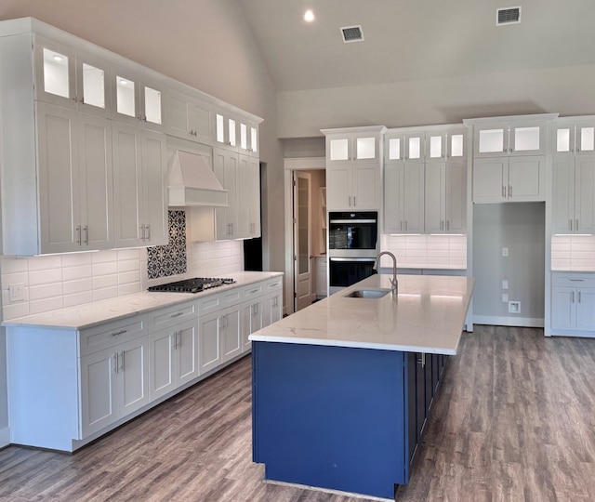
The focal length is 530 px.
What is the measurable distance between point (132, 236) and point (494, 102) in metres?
5.27

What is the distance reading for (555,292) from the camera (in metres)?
6.65

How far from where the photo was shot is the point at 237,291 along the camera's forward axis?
5410 mm

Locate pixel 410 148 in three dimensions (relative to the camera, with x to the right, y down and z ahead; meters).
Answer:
(1.55, -1.41, 7.24)

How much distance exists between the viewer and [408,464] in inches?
112

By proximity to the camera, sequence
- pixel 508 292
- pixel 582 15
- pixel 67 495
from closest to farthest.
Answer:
pixel 67 495, pixel 582 15, pixel 508 292

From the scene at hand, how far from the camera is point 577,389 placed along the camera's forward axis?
4.70 metres

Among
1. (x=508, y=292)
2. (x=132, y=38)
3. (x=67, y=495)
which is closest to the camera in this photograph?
(x=67, y=495)

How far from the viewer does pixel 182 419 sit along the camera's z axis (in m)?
4.03

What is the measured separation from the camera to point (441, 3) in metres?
6.28

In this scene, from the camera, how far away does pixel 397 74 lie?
7449 millimetres

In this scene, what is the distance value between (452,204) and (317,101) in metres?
2.56

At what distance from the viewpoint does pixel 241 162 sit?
6.14m

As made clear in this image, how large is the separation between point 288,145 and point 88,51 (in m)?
4.83

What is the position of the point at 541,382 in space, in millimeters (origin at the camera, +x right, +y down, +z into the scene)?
(2270, 1224, 4906)

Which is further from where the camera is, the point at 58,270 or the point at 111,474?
the point at 58,270

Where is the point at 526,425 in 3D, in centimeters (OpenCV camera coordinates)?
(170, 129, 390)

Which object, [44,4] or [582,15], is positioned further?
[582,15]

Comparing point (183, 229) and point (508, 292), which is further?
point (508, 292)

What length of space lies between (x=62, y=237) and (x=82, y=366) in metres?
0.86

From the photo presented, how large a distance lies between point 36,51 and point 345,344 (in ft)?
8.51

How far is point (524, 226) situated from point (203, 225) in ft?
14.5

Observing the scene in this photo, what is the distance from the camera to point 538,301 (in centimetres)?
722
